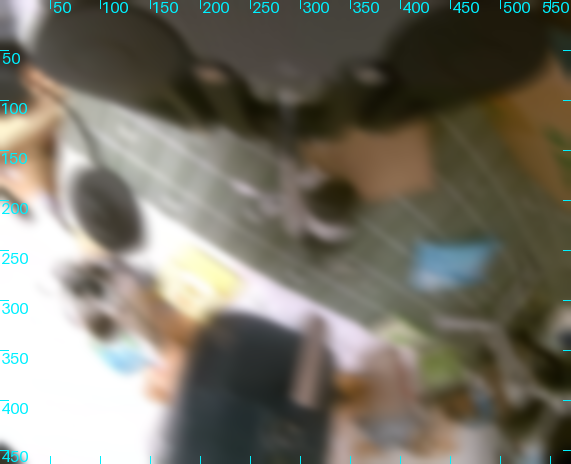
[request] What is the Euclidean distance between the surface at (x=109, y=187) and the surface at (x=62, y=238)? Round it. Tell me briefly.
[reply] Just about 12 inches.
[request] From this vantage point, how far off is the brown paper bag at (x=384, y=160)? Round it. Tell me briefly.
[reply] It's 10 inches away.
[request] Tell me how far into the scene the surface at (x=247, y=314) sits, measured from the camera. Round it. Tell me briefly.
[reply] It's about 16 inches away.
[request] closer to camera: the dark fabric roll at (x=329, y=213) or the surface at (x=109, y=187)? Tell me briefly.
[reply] The dark fabric roll at (x=329, y=213), it seems.
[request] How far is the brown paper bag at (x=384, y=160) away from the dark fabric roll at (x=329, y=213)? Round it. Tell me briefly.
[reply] Looks like 3 inches.
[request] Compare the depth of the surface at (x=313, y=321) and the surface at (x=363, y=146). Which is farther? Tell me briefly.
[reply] The surface at (x=313, y=321), I'd say.
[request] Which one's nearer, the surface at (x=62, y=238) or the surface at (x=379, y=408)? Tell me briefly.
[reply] The surface at (x=379, y=408) is nearer the lens.
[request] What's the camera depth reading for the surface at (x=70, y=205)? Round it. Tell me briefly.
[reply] Maybe 13 inches.
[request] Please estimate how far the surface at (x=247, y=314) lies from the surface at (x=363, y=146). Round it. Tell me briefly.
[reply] About 12 inches apart.
